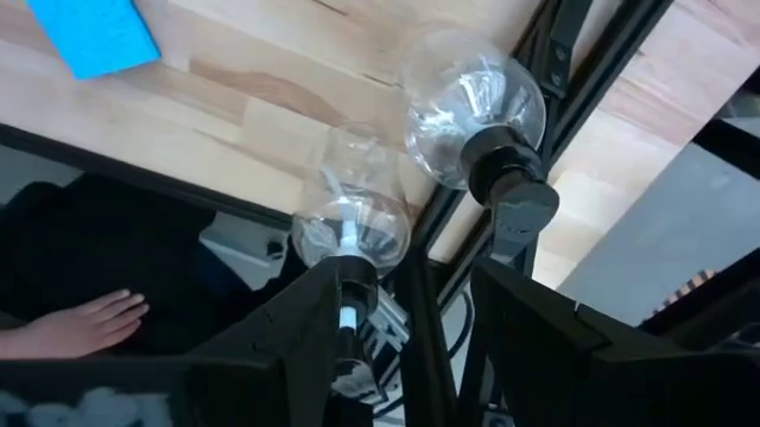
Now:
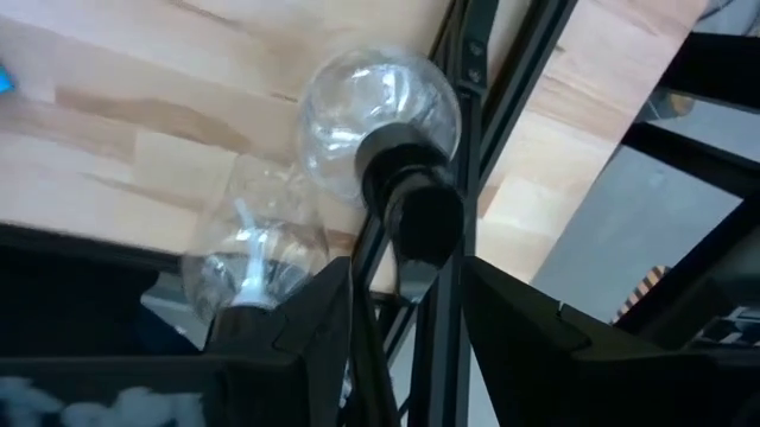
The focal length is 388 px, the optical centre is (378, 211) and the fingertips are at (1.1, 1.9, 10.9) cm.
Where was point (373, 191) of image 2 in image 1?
[476, 181]
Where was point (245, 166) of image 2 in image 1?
[336, 138]
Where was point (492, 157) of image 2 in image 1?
[557, 150]
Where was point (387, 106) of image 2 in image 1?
[490, 109]
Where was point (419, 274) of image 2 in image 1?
[506, 248]
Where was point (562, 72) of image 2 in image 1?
[637, 75]
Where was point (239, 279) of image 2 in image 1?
[338, 236]
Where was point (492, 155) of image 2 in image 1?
[558, 149]
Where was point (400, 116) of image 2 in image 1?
[501, 119]
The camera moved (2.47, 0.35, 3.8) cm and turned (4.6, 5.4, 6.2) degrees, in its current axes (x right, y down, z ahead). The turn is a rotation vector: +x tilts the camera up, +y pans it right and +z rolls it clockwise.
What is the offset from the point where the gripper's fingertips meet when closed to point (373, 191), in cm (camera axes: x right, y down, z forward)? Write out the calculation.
In image 1: (476, 181)
Lens distortion: small
Corrected for the turn = (476, 181) rotated by (-4.6, -5.4, -6.2) degrees = (436, 204)
Disparity in x = 436 - 373 = 63 px
Pixels from centre = 436 - 378 = 58 px
Depth = (focal length × move right - pixels from centre × move ahead) / disparity = (388 × 2.47 - 58 × 3.8) / 63 = (958.36 - 220.4) / 63 = 737.96 / 63 = 11.7 cm
Right of the camera = (x - centre x) × depth / focal length = (373 - 378) × 11.7 / 388 = -0.2 cm
Down from the camera = (y - centre y) × depth / focal length = (191 - 211) × 11.7 / 388 = -0.6 cm
From the fingertips = (right, down, depth) - fingertips = (-0.2, -0.6, 11.7) - (1.1, 1.9, 10.9) = (-1.3, -2.5, 0.8) cm
Between the fingers? no
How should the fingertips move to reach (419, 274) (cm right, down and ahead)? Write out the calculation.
In image 1: (506, 248)
Lens distortion: small
Corrected for the turn = (506, 248) rotated by (-4.6, -5.4, -6.2) degrees = (472, 266)
Disparity in x = 472 - 419 = 53 px
Pixels from centre = 472 - 378 = 94 px
Depth = (focal length × move right - pixels from centre × move ahead) / disparity = (388 × 2.47 - 94 × 3.8) / 53 = (958.36 - 357.2) / 53 = 601.16 / 53 = 11.3 cm
Right of the camera = (x - centre x) × depth / focal length = (419 - 378) × 11.3 / 388 = 1.2 cm
Down from the camera = (y - centre y) × depth / focal length = (274 - 211) × 11.3 / 388 = 1.8 cm
From the fingertips = (right, down, depth) - fingertips = (1.2, 1.8, 11.3) - (1.1, 1.9, 10.9) = (0.1, -0.1, 0.4) cm
Between the fingers? yes
